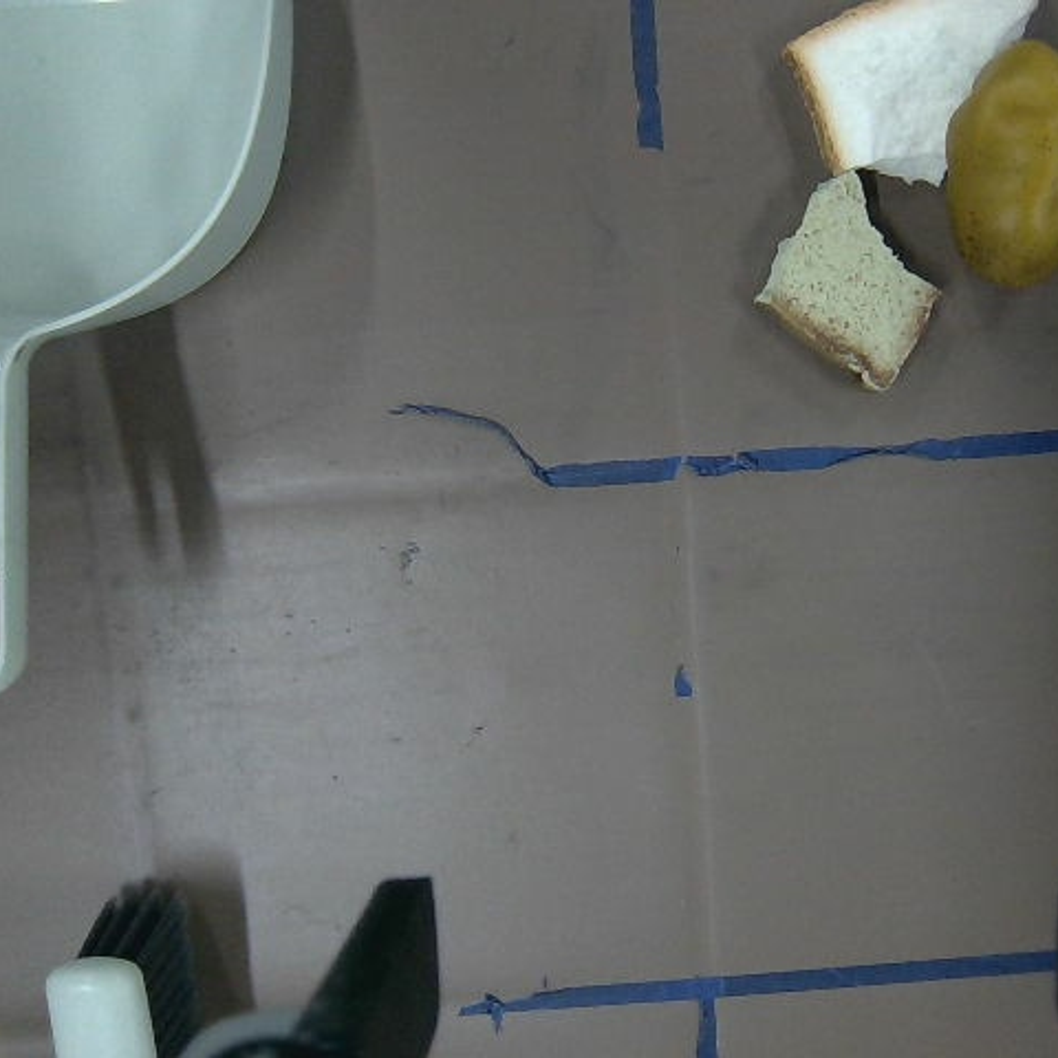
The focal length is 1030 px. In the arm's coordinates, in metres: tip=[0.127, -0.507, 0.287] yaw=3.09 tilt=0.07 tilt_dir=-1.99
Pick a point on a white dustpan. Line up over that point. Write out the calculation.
White dustpan: pixel (122, 122)
Where the gripper would land: (680, 631)
Gap right in the image ~ -0.229 m
Gap up in the image ~ 0.220 m
Image right, in the arm's axes = (cos(yaw), sin(yaw)) = (cos(3.09), sin(3.09)) = (-0.999, 0.052)
Image up, in the arm's axes = (-sin(yaw), cos(yaw)) = (-0.052, -0.999)
Move = gap right * image right + gap up * image up = -0.229 * (-0.999, 0.052) + 0.220 * (-0.052, -0.999) = (0.217, -0.232) m
New position = tip + move = (0.127, -0.507) + (0.217, -0.232) = (0.344, -0.739) m
Distance to move = sqrt(0.217**2 + (-0.232)**2) = 0.318 m
Lined up already (within 0.02 m)? 0.318 >= 0.02, so no
